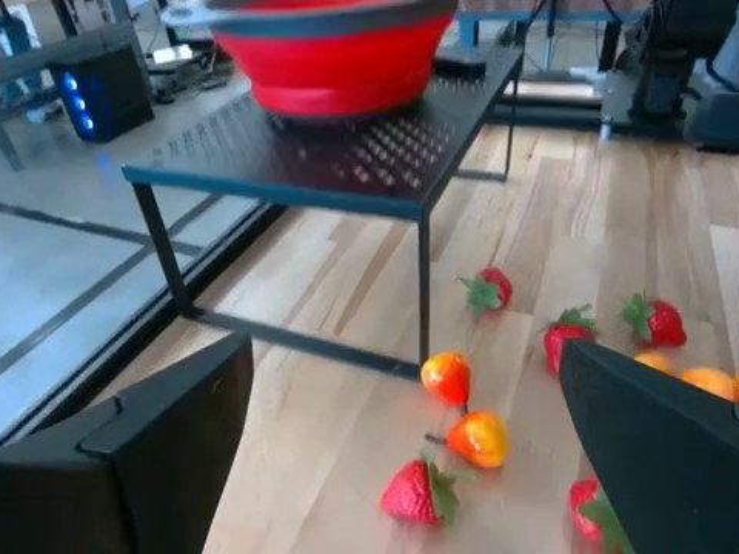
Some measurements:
distance between the surface at 76,43 and the surface at 688,522: 149.5 inches.
nearest pick (the surface at 361,223, the surface at 97,268): The surface at 361,223.
range the surface at 296,299 to the surface at 97,268: 73.2 inches.
the surface at 373,422 depth: 12.6 inches.
camera-to-surface at 688,522 distance: 2.8 inches.
viewer distance to the surface at 296,299: 16.7 inches.
the surface at 76,43 distance to camera: 119.7 inches.
camera depth of the surface at 300,43: 12.0 inches.
